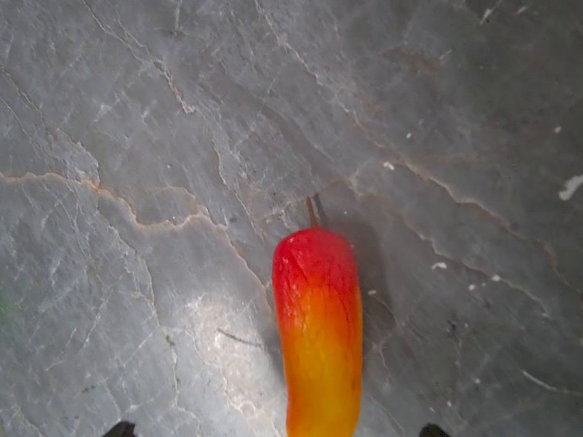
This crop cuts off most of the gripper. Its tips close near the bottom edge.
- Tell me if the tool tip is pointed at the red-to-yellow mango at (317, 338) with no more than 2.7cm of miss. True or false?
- True.
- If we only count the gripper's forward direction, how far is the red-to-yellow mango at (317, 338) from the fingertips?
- Around 3cm.
